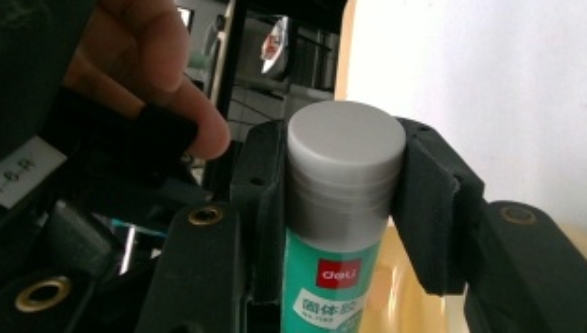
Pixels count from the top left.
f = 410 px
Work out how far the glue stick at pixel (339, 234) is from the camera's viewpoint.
9.7 cm
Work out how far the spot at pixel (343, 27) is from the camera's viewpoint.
61.5 cm
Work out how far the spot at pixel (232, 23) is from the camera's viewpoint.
117.4 cm
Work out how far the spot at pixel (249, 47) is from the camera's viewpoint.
184.5 cm
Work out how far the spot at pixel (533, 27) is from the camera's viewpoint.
23.8 cm
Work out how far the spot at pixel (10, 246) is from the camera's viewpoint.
10.7 cm
